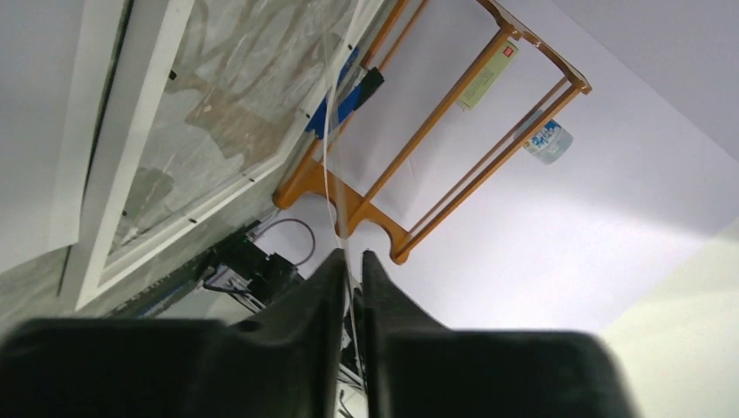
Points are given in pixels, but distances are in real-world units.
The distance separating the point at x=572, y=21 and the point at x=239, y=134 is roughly 79.0 cm.
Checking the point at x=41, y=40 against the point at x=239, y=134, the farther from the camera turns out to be the point at x=239, y=134.
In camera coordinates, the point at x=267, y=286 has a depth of 67.4 cm.
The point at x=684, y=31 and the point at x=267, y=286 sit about 94.2 cm from each other.
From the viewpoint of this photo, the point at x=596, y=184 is 89.0 cm away.
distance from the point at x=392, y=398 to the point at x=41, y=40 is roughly 17.6 cm
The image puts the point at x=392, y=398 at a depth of 3.1 cm.
